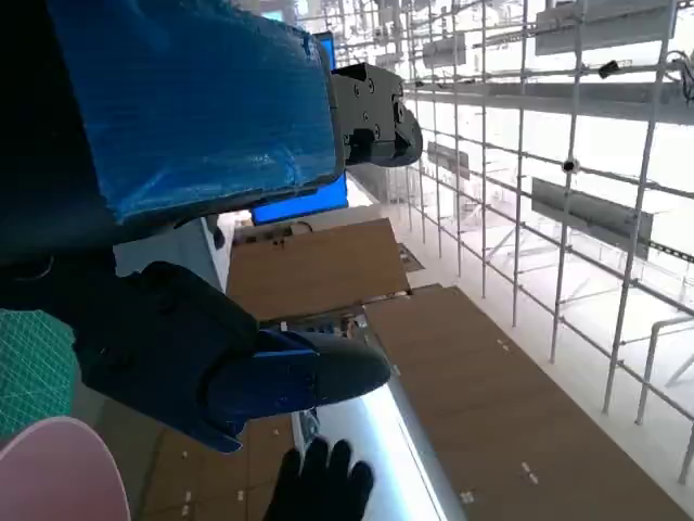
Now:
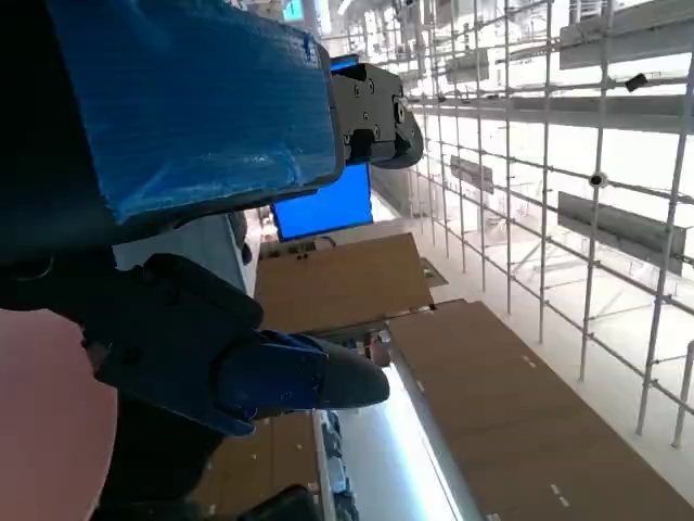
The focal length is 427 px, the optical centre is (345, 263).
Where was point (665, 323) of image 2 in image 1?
[631, 306]
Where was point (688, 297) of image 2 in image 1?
[653, 281]
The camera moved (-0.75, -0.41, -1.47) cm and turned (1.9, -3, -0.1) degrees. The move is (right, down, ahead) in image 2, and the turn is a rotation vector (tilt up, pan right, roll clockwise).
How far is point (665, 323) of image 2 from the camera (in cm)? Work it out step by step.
Match in image 1: (631, 306)
Lens distortion: small
Corrected for the turn = (631, 306) rotated by (-1.9, 3, 0.1) degrees = (666, 323)
Parallax in x = 666 - 665 = 1 px, too small to triangulate
Depth ≈ 267.8 cm
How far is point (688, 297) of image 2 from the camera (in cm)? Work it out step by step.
Match in image 1: (653, 281)
Lens distortion: small
Corrected for the turn = (653, 281) rotated by (-1.9, 3, 0.1) degrees = (689, 297)
Parallax in x = 689 - 688 = 1 px, too small to triangulate
Depth ≈ 253.5 cm
